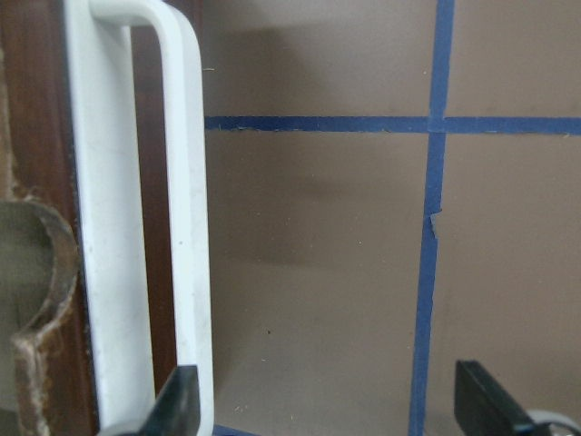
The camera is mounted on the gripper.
How much farther away does the spot at pixel (194, 231) sit than the spot at pixel (63, 126)? Use cm. Format: JSON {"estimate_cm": 3.0}
How much farther away does the spot at pixel (389, 278) sit than the spot at pixel (193, 43)? Use cm. Format: JSON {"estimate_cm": 12.4}
How much farther away does the spot at pixel (218, 220) sit than the spot at pixel (359, 39)? Use cm. Format: JSON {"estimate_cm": 4.8}
Tell me if the spot at pixel (370, 393) is nearer to the camera than 10 centimeters. Format: JSON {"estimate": false}
The spot at pixel (389, 278) to the spot at pixel (63, 126), how far? Use cm. Format: JSON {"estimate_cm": 21.3}
